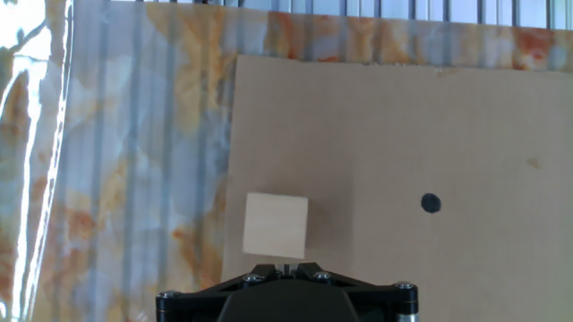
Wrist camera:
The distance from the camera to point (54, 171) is 47.2 centimetres.
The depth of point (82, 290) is 46.4 centimetres.
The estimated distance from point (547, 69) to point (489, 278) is 24.8 centimetres.
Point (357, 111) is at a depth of 46.3 centimetres.
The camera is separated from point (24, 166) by 47.3 centimetres.
